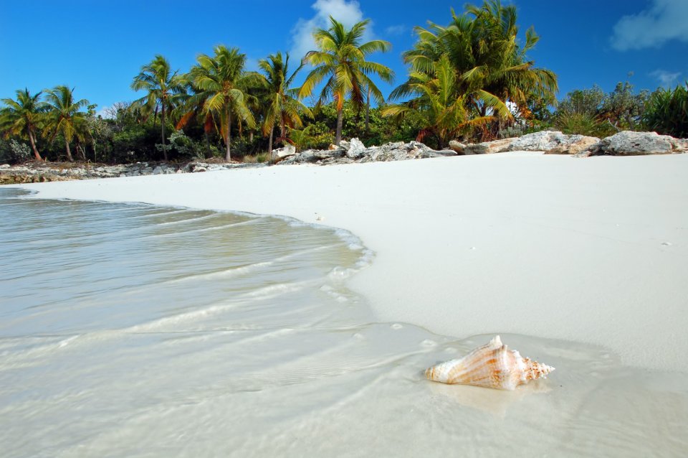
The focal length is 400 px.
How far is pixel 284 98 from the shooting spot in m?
24.7

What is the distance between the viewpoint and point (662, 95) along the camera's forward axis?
1299cm

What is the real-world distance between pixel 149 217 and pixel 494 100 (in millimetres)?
14381

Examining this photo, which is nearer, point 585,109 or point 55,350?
point 55,350

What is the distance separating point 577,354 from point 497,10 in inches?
816

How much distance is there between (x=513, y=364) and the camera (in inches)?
47.2

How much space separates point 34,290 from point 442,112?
14976mm

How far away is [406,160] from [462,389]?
1091 centimetres

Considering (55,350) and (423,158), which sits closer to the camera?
(55,350)

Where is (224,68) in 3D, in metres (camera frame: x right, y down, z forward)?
(-7.23, -9.70, 24.30)

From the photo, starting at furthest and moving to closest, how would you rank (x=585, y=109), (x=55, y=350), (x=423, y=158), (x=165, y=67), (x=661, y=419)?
(x=165, y=67)
(x=585, y=109)
(x=423, y=158)
(x=55, y=350)
(x=661, y=419)

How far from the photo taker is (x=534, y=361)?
4.45 feet

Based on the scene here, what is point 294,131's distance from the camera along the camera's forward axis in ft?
73.4

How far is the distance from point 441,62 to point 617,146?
9.13 metres

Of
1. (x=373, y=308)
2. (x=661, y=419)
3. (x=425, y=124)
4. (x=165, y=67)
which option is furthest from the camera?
(x=165, y=67)

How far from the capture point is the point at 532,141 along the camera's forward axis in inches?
450

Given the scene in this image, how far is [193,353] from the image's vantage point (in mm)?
1506

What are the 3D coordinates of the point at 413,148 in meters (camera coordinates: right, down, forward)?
(2.44, -2.81, 14.12)

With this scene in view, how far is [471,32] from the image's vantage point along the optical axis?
59.2ft

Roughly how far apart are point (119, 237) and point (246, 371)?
3297 millimetres

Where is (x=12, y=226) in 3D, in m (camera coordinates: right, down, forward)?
(-4.27, -0.03, 5.17)

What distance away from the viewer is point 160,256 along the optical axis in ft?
10.3

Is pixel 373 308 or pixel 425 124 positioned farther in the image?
pixel 425 124
